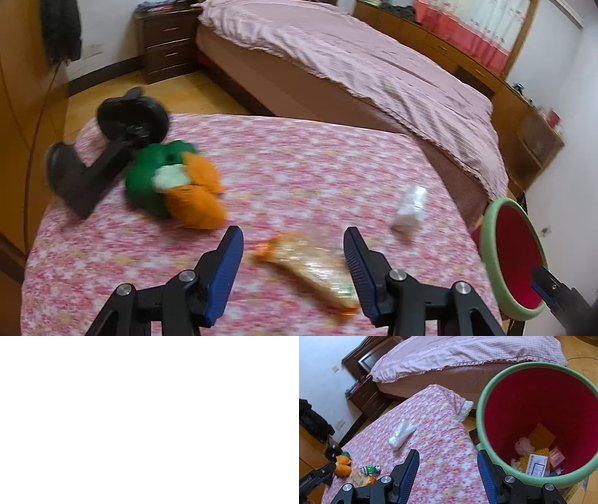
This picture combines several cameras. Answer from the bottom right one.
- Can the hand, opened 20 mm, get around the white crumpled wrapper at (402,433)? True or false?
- false
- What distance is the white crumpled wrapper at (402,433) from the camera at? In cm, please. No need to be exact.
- I'd say 28 cm.
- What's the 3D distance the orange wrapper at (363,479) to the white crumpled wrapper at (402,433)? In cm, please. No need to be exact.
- 14 cm
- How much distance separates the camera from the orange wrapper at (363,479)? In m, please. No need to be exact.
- Its depth is about 0.24 m.
